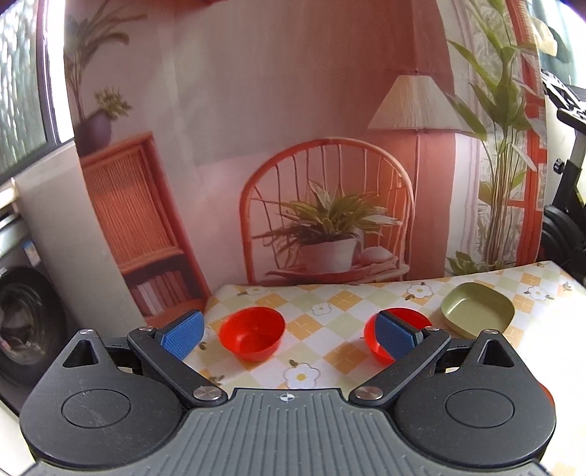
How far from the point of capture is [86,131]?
0.443m

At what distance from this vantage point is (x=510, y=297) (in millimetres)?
446

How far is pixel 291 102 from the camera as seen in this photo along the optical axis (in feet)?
1.561

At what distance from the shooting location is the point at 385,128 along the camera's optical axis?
508mm

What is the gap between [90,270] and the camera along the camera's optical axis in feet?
3.098

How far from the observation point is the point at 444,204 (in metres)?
0.604

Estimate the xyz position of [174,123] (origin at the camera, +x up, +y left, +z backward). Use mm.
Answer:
(246, 226, -474)

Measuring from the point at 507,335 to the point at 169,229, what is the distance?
754 millimetres

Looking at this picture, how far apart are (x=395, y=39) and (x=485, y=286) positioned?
0.546m

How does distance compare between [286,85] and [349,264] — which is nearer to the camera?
[286,85]

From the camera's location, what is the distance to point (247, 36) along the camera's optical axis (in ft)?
1.325

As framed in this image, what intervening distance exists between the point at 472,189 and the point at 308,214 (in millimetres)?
440

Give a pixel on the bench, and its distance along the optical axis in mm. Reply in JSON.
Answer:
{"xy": [366, 297], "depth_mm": 564}

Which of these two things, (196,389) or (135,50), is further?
(135,50)

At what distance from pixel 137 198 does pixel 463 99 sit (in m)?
0.786

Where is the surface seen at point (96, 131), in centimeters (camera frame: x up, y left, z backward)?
(25.1, 41.4, -44.8)

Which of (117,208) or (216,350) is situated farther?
(117,208)

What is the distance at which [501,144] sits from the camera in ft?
1.691
